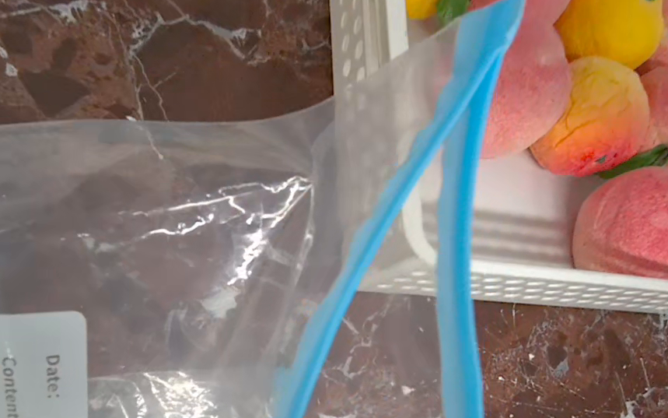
distance from camera to the spot at (581, 365) (millimeters)?

approximately 369 millimetres

distance from camera to the spot at (443, 12) (millimeters)?

approximately 355 millimetres

distance from camera to the spot at (393, 335) (millimeters)?

approximately 307 millimetres

distance from camera to the spot at (135, 339) (millimeters)?

approximately 233 millimetres

distance from camera to the spot at (557, 107) (millimeters)?

approximately 338 millimetres

distance from camera to the spot at (571, 86) (millimeters)?

approximately 372 millimetres

Estimate the distance from the camera to the spot at (634, 172). [millimeters]

approximately 367 millimetres

